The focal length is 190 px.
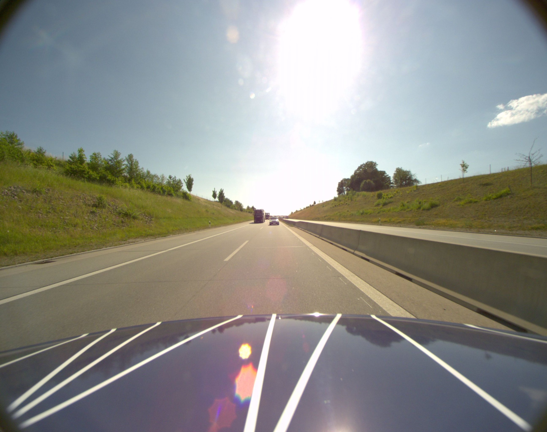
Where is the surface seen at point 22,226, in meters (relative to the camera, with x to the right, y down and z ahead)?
(-12.67, 0.41, 9.64)

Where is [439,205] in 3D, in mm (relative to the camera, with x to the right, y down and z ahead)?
(23549, -1750, 27370)

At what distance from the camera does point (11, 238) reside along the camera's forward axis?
8.86 meters

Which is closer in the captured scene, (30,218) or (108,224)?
(30,218)

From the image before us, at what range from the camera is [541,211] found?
15441 millimetres

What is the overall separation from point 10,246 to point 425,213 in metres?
38.0

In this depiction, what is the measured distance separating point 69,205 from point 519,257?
27.2 meters

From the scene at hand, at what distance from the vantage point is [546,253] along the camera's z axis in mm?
7843

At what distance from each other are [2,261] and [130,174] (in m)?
32.1

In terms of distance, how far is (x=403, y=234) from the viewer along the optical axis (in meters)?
16.0

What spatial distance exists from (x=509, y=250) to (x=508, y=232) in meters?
9.33

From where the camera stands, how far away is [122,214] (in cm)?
1875

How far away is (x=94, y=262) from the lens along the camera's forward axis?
8111mm

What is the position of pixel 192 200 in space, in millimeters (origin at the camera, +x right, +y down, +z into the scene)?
(-21233, -4480, 49969)

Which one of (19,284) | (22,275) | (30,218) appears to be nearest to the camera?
(19,284)

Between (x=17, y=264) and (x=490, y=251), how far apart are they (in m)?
19.8

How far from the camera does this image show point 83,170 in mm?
21562

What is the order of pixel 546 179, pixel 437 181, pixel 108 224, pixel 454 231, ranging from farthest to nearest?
1. pixel 437 181
2. pixel 546 179
3. pixel 454 231
4. pixel 108 224

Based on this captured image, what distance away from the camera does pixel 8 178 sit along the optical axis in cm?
1397

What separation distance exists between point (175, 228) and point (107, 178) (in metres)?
12.7

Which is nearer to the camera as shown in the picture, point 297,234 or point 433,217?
point 297,234

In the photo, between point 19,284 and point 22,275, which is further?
point 22,275

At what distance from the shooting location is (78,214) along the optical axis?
47.7ft
